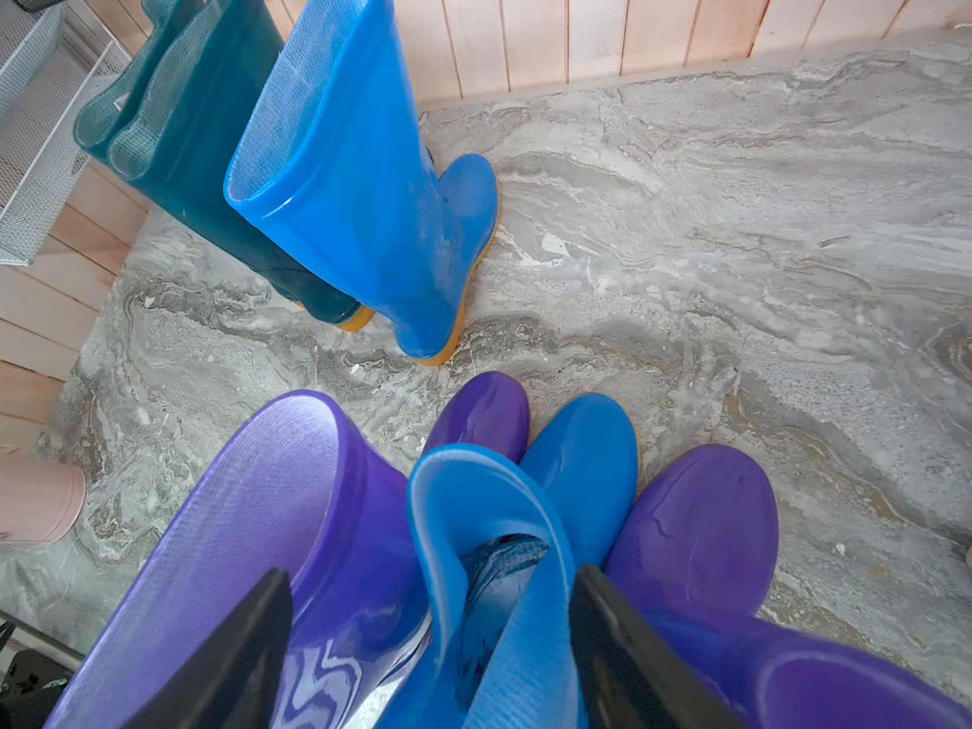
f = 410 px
the bright blue boot @ (x=333, y=183) relative offset (hand frame): Left: 0.05 m, then up: 0.07 m, then forward: 0.17 m
